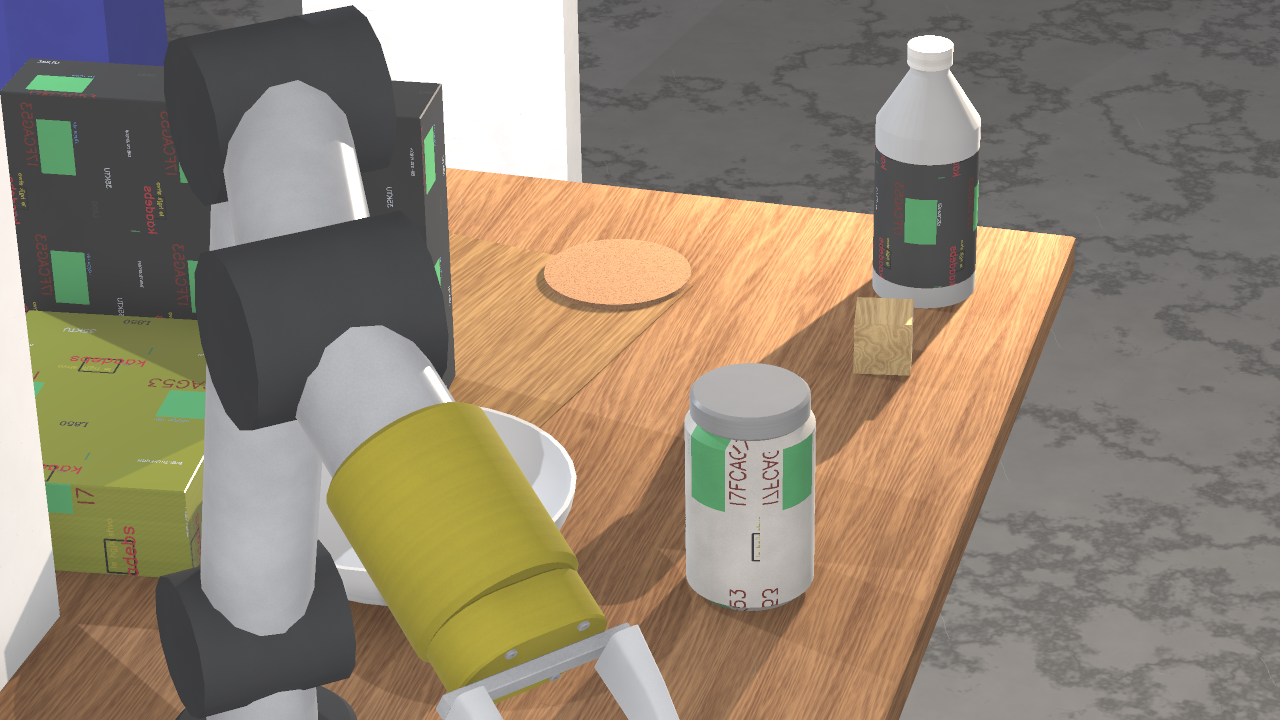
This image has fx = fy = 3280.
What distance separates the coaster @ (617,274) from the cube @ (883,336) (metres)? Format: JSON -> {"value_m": 0.22}
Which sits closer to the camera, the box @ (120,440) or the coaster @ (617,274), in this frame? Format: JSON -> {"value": "box"}
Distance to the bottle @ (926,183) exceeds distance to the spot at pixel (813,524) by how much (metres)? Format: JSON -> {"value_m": 0.29}
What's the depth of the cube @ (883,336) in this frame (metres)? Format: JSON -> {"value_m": 2.11}
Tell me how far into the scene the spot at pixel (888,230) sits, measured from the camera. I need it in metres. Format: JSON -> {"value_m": 2.19}
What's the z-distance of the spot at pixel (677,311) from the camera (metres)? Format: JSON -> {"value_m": 2.21}
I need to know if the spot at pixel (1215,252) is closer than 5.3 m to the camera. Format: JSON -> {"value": true}
